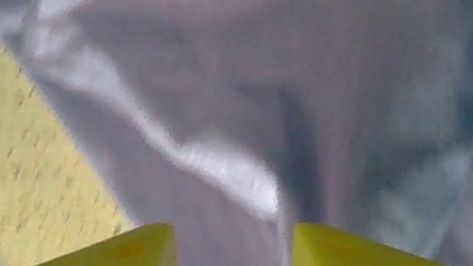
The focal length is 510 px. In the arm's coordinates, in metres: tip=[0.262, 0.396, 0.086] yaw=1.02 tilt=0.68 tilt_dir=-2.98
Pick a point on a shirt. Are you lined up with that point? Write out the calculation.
Shirt: at (237, 4)
Spot straight below the gripper: (342, 179)
Error right in the image ≈ -0.035 m
Error up in the image ≈ 0.057 m
Image right, in the arm's axes = (cos(yaw), sin(yaw)) = (cos(1.02), sin(1.02)) = (0.523, 0.852)
Image up, in the arm's axes = (-sin(yaw), cos(yaw)) = (-0.852, 0.523)
Move = error right × image right + error up × image up = -0.035 × (0.523, 0.852) + 0.057 × (-0.852, 0.523) = (-0.067, 0.000) m
Goal = tip + move = (0.262, 0.396) + (-0.067, 0.000) = (0.195, 0.396) m
Distance to move = √((-0.067)² + 0.000²) = 0.067 m
Lined up (within 0.02 m)? 0.067 ≥ 0.02, so no
